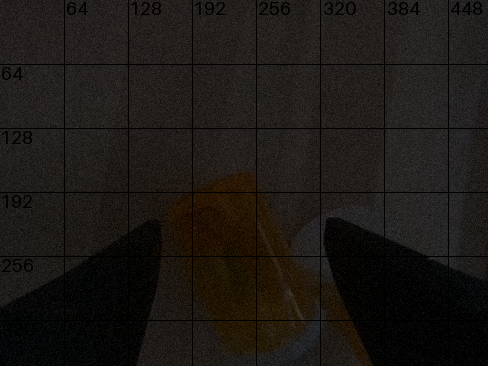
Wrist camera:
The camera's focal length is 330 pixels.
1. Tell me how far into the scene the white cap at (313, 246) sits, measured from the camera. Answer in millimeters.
157
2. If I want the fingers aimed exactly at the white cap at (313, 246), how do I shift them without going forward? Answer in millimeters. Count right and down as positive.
37, 28
